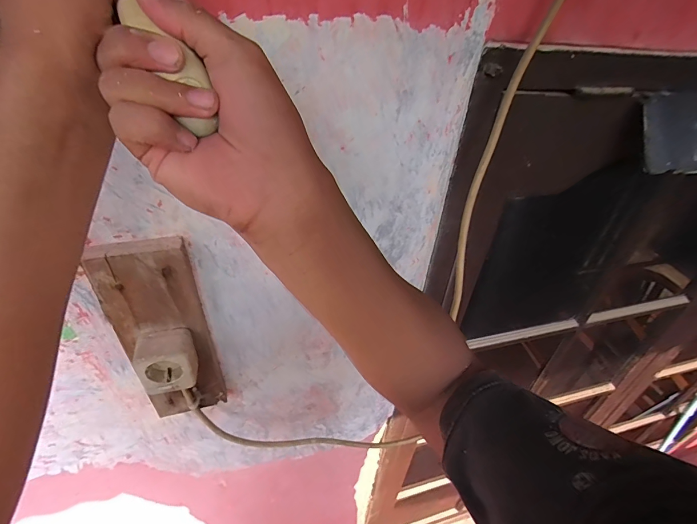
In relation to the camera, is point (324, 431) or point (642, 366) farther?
point (642, 366)

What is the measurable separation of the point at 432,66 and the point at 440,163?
108 mm

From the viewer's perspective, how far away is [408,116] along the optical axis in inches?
15.03

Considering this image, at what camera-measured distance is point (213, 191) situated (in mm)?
188

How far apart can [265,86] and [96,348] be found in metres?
0.427

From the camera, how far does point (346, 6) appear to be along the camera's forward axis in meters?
0.304

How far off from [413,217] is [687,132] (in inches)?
14.17

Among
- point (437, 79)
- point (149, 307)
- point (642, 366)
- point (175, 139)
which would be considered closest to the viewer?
point (175, 139)

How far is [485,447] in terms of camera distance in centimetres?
28.1

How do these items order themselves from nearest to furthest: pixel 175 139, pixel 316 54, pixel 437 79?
pixel 175 139 → pixel 316 54 → pixel 437 79

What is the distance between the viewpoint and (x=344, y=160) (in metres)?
0.392

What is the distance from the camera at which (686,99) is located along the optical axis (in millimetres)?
484

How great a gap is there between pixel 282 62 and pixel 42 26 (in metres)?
0.181

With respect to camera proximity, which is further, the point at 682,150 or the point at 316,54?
the point at 682,150

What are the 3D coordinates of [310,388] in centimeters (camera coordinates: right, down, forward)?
(-6.5, 21.8, 63.4)

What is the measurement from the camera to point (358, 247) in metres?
0.244

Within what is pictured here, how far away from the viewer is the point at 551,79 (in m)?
0.435

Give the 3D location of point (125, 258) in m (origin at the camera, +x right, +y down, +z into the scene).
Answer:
(-0.220, -0.004, 0.363)

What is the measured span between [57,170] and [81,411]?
1.521ft

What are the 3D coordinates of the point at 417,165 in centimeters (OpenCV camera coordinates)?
(7.9, -11.1, 42.1)

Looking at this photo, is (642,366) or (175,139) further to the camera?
(642,366)

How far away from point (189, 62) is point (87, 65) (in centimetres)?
5.2

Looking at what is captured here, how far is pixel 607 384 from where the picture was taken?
1098 mm
